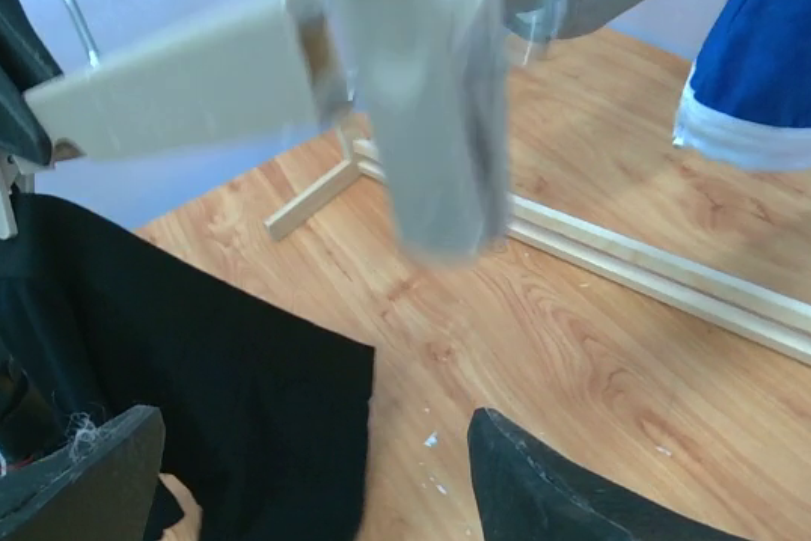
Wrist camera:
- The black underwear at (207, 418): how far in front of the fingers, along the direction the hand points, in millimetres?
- 130 millimetres.
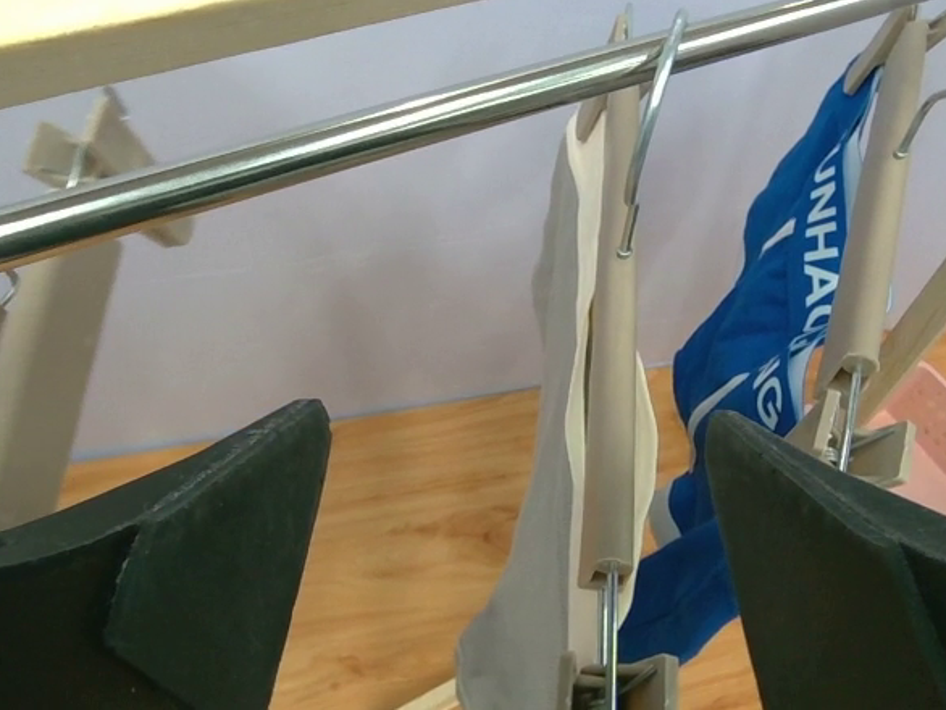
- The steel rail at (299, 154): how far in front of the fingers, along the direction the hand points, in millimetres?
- 23 millimetres.
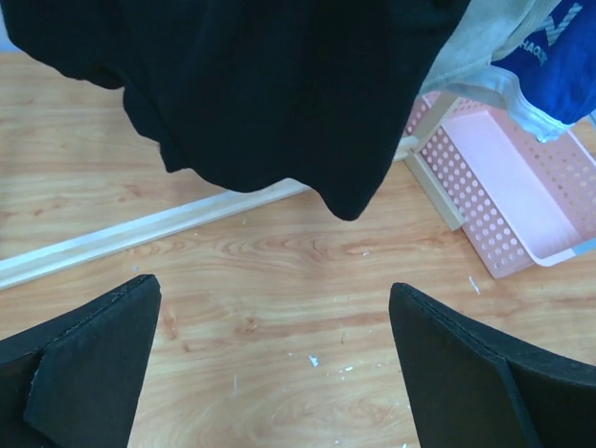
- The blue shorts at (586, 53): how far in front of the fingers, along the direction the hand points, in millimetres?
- 192 millimetres.
